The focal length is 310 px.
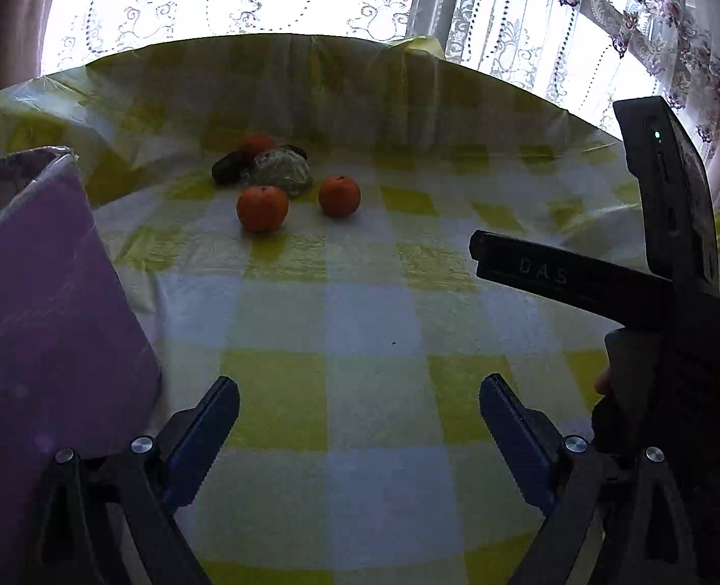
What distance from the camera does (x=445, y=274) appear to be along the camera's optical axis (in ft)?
0.79

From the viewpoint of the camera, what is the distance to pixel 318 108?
0.35 m

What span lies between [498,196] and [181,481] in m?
0.42

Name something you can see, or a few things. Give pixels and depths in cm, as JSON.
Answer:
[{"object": "green wrapped fruit", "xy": [282, 173], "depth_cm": 28.0}]

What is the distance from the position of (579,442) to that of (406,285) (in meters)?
0.17

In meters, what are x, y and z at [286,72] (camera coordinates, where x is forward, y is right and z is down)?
(0.316, -0.092, -0.276)

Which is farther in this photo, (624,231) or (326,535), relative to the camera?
(624,231)

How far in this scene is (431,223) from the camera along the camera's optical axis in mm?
298

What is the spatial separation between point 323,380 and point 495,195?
1.106 feet

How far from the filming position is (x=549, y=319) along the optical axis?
221 mm

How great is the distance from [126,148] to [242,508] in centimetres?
35.9

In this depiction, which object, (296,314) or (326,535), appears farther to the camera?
(296,314)

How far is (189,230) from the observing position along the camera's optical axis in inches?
9.14

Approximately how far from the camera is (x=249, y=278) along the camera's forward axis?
0.20 meters

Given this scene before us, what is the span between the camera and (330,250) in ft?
0.78

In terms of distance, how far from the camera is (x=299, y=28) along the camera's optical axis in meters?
0.32

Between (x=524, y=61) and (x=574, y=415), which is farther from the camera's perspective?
(x=524, y=61)

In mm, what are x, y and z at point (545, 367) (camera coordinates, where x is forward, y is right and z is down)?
(184, 127, 51)
